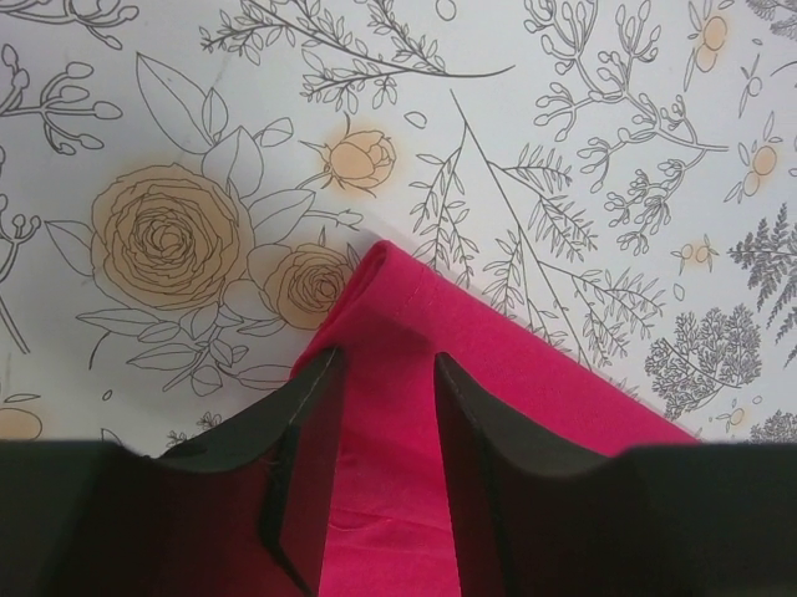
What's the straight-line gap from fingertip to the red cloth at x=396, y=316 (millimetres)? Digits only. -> 14
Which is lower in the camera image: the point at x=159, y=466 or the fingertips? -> the point at x=159, y=466
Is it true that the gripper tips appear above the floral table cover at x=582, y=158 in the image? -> no
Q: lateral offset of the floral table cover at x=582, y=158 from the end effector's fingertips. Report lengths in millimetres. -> right 66
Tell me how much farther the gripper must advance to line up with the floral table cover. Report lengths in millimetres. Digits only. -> 61
